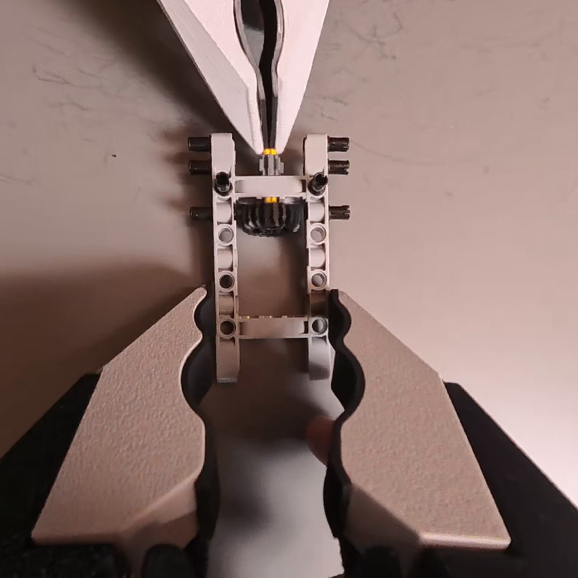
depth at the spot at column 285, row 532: 0.142 m.
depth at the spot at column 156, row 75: 0.169 m.
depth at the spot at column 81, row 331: 0.149 m.
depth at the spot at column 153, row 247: 0.157 m.
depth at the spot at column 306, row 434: 0.148 m.
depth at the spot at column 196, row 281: 0.156 m.
